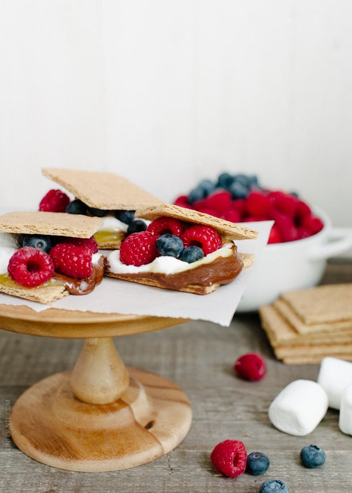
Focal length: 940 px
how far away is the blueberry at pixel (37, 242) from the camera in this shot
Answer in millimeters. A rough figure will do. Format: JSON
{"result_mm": 432}
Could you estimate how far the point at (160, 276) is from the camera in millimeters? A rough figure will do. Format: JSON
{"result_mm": 429}
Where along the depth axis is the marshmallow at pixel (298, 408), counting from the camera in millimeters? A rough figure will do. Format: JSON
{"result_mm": 476}
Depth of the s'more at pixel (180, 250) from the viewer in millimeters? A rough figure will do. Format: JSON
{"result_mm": 432}
